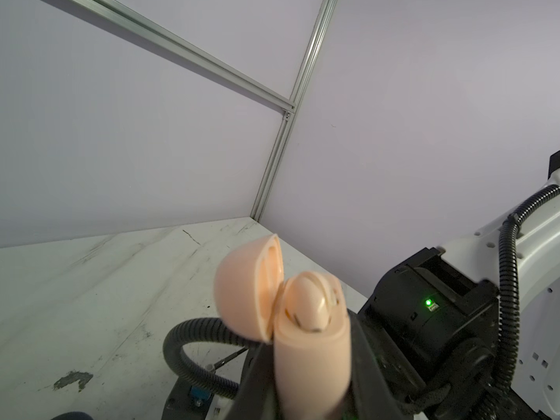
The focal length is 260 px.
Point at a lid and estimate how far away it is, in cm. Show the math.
Pixel: (249, 285)
Endpoints: (214, 276), (277, 290)
Span in pixels = sqrt((277 - 214)^2 + (290 - 276)^2) = 65 px
Physical span: about 1.9 cm
Depth = focal length * physical span / span in pixels = 260 * 1.9 / 65 = 7.6 cm
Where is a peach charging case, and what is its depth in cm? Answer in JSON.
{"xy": [312, 354], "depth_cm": 6.6}
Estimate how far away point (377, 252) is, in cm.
80.3
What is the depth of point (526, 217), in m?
0.229
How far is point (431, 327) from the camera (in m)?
0.182
